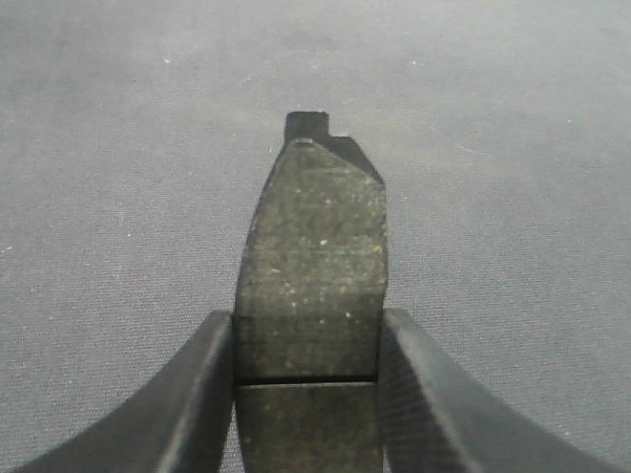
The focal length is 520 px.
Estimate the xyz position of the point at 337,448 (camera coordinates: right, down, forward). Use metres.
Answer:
(0.005, 0.050, 0.125)

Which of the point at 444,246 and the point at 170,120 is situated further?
the point at 170,120

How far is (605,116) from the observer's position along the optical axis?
57.7 cm

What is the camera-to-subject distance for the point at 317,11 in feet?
2.150

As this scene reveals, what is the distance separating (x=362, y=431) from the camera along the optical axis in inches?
4.92

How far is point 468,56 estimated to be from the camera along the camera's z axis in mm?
629

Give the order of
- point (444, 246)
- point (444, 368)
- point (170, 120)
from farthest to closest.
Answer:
point (170, 120) → point (444, 246) → point (444, 368)

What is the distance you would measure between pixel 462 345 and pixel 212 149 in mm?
266

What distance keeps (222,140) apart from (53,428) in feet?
0.887

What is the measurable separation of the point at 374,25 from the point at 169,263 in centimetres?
43.4

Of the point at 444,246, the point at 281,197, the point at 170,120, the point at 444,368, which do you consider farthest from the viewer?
the point at 170,120

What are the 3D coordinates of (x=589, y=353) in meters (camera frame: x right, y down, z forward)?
(0.195, 0.084, 0.378)

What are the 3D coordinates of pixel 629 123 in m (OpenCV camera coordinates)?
(0.346, -0.125, 0.575)

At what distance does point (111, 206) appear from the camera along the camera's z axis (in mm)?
405

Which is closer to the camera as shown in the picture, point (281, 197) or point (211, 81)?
point (281, 197)

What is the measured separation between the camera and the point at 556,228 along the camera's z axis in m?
0.453

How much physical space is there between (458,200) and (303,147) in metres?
0.362

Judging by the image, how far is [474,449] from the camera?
6.8 cm

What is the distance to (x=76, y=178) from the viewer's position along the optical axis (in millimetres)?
418

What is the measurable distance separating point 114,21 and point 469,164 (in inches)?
16.56

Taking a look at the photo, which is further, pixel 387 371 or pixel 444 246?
pixel 444 246

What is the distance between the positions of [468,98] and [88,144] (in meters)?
0.392

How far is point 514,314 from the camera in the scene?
391 millimetres
